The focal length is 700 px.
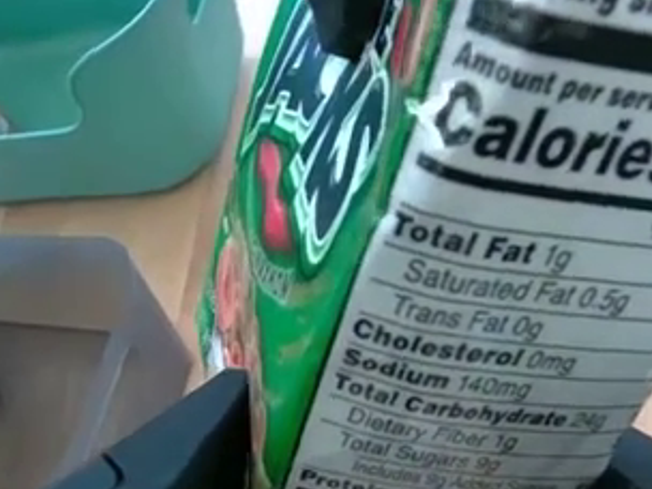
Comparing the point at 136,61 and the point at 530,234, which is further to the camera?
the point at 136,61

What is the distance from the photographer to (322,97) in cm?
8.9

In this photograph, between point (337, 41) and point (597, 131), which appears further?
point (337, 41)

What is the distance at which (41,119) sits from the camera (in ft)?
1.572

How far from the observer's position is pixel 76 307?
35.9 centimetres

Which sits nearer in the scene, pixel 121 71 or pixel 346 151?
pixel 346 151

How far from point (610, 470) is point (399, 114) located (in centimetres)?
4.4

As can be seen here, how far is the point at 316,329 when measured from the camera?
0.070m

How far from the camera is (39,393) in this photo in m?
0.358

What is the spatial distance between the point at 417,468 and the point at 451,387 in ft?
0.038

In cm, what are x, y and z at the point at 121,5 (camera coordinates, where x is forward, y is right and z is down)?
(48.6, -14.3, -16.6)

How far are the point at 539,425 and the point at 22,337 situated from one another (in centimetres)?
36.7

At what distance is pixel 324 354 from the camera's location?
0.068 m

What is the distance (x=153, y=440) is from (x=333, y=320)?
27 mm

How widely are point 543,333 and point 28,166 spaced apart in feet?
1.235

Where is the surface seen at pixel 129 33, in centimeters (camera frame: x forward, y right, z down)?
(31.8, -9.0, -9.6)

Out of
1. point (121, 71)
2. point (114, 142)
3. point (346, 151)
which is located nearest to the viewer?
point (346, 151)

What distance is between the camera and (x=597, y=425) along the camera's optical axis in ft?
0.232

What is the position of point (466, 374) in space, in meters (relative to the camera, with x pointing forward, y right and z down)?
(0.066, 0.013, 0.012)

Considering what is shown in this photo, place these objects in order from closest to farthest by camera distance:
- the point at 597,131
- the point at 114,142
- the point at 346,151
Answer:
the point at 597,131
the point at 346,151
the point at 114,142

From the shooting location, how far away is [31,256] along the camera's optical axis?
12.82 inches

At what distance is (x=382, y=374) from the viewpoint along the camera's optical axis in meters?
0.067

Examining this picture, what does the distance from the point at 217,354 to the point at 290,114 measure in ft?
0.169
